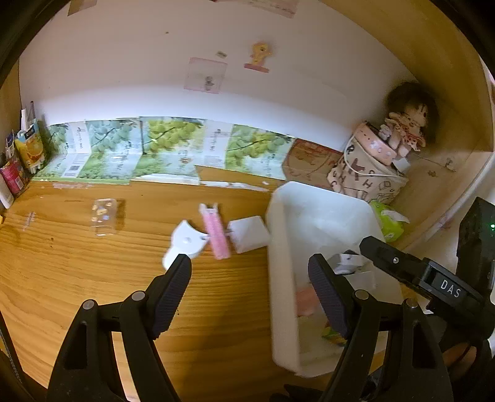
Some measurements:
For the patterned bag at pixel 346,179 to get to the white charger block at pixel 248,233, it must be dragged across the image to the left.
To reach the patterned bag at pixel 346,179, the pink clip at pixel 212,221 would have to move horizontally in the image, toward the right.
Compared with the pink clip, the white bin at pixel 308,219 sits to the right in the photo.
toward the white charger block at pixel 248,233, the camera-relative depth direction for the patterned bag at pixel 346,179: closer
